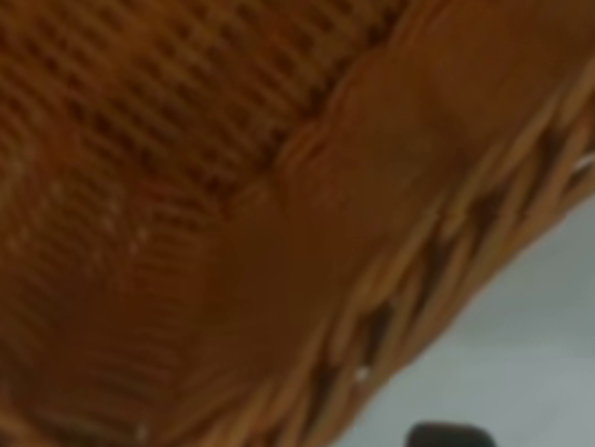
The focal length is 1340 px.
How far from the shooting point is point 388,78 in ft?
0.859

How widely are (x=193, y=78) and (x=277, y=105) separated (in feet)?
0.060

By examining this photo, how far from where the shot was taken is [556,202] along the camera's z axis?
0.196 metres

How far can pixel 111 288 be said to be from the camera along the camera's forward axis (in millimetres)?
254

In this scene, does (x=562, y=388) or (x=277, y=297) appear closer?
(x=277, y=297)

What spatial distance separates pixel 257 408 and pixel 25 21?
0.113 metres

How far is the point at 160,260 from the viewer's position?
266 millimetres

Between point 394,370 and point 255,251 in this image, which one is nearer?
point 394,370

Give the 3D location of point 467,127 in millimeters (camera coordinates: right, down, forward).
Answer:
(27, -16, 218)

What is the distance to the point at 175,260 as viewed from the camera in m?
0.266

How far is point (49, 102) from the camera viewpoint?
276 millimetres

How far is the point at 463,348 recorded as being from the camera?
0.296 metres

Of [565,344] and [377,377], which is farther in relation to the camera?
[565,344]

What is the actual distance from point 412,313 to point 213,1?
0.101 meters

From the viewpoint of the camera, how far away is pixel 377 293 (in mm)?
202

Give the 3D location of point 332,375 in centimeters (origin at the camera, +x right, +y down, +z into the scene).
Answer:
(0.5, 2.3, 20.3)

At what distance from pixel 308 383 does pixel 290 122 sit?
87 millimetres
